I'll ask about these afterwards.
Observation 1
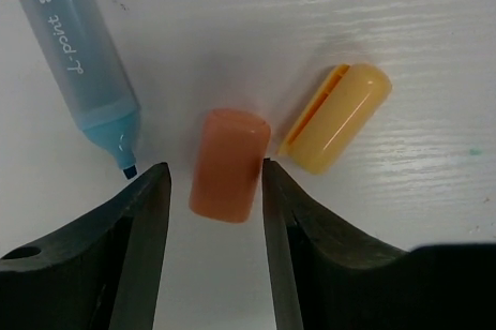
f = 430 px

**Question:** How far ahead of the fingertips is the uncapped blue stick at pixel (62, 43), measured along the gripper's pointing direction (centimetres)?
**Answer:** Still 3 centimetres.

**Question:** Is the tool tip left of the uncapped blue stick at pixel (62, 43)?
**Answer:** no

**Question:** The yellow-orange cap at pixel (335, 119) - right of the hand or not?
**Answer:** yes

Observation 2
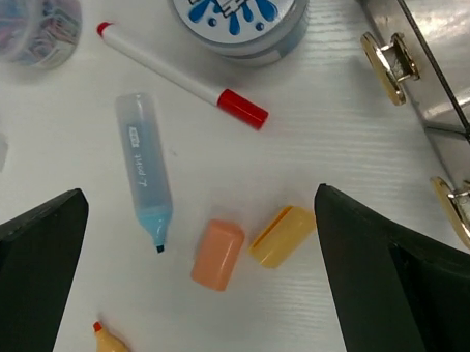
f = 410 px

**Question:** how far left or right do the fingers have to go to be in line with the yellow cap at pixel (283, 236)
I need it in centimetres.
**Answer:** Something like 4 centimetres right.

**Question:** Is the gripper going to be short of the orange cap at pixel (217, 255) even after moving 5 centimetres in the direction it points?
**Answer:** no

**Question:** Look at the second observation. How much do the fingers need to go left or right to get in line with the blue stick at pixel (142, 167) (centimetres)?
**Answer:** I'd say 4 centimetres left.

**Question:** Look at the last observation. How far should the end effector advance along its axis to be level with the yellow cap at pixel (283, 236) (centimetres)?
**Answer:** That'd be 3 centimetres.

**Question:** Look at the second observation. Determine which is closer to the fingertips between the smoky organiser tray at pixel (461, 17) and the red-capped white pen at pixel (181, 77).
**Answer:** The red-capped white pen is the closer one.

